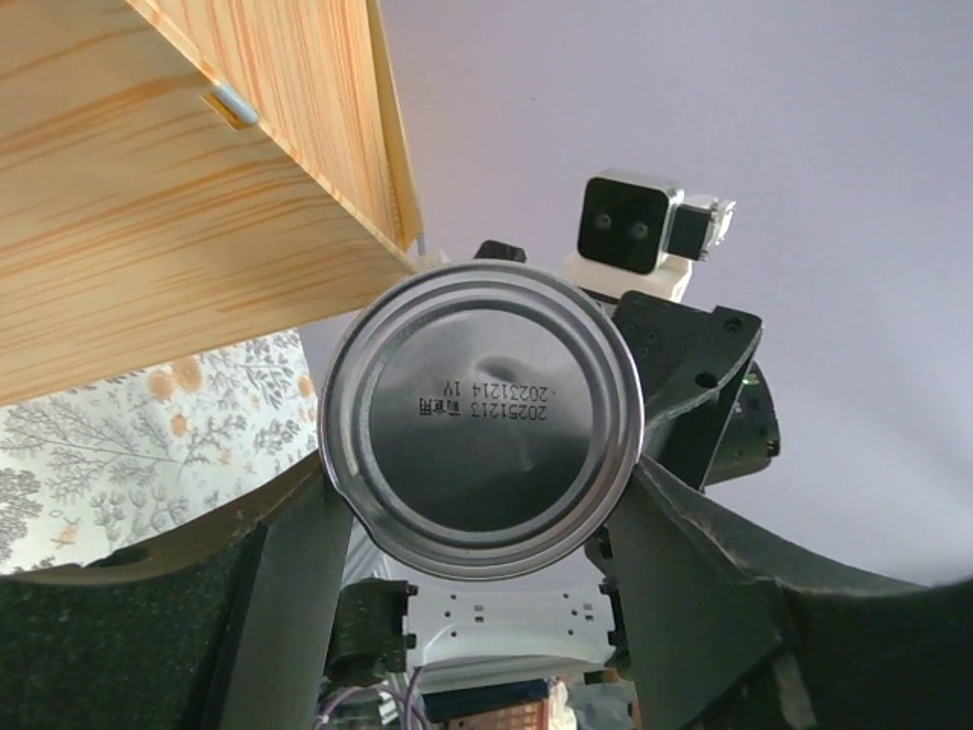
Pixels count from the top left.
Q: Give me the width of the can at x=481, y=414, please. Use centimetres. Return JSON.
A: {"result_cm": 6.4}
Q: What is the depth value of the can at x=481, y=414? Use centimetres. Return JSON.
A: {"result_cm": 11.8}
